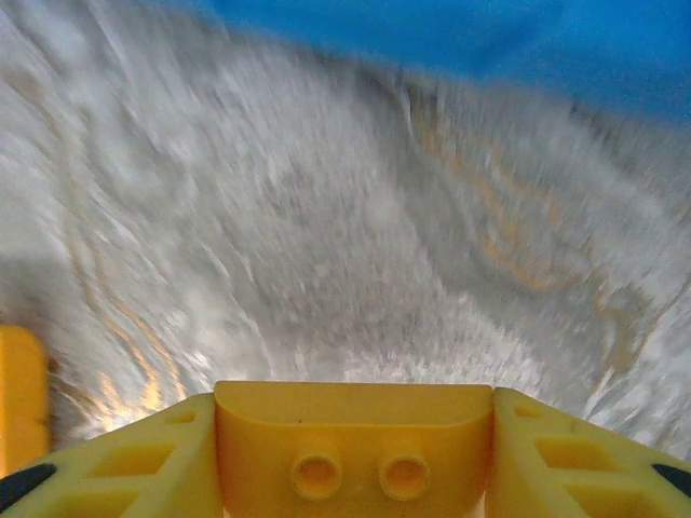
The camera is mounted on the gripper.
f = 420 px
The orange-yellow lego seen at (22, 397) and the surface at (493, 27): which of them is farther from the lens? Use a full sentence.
Between the surface at (493, 27) and the orange-yellow lego seen at (22, 397), the one that lies farther from the camera is the orange-yellow lego seen at (22, 397).
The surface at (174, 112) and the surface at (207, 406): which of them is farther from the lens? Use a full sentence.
Between the surface at (207, 406) and the surface at (174, 112), the one that lies farther from the camera is the surface at (174, 112).
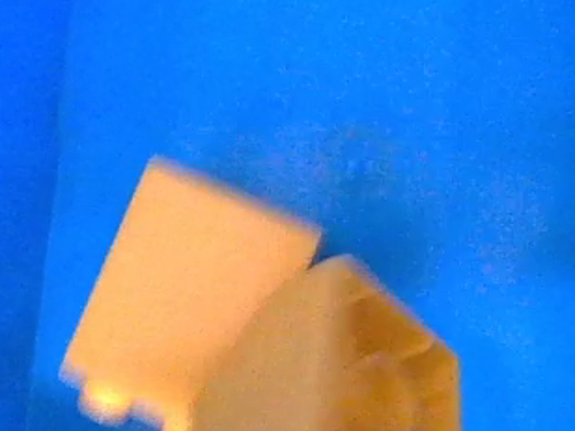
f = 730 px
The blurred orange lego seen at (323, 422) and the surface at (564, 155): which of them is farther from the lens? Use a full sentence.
Between the surface at (564, 155) and the blurred orange lego seen at (323, 422), the one that lies farther from the camera is the surface at (564, 155).
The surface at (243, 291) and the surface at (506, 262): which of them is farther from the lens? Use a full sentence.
Between the surface at (506, 262) and the surface at (243, 291), the one that lies farther from the camera is the surface at (506, 262).
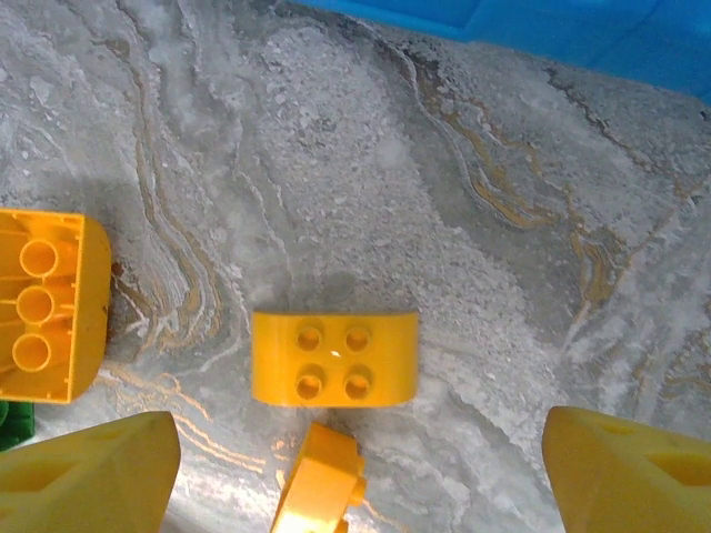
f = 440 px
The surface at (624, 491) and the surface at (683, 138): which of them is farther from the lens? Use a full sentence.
Between the surface at (683, 138) and the surface at (624, 491), the one that lies farther from the camera is the surface at (683, 138).
